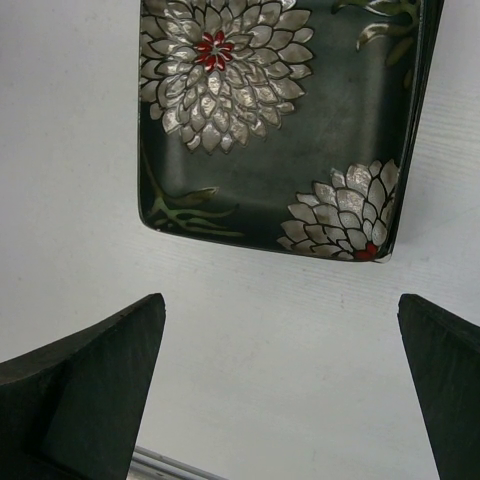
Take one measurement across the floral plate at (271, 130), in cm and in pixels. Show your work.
Physical span ≈ 20.0 cm
Edges: (138, 131), (416, 131)
Span in pixels = 416 - 138 = 278 px
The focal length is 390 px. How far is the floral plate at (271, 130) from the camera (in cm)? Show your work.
Depth = focal length * physical span / span in pixels = 390 * 20.0 / 278 = 28.1 cm
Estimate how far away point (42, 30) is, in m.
0.367
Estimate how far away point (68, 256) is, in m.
0.413
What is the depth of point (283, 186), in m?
0.280
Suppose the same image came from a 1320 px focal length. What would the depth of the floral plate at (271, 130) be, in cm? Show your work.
Depth = focal length * physical span / span in pixels = 1320 * 20.0 / 278 = 95.0 cm
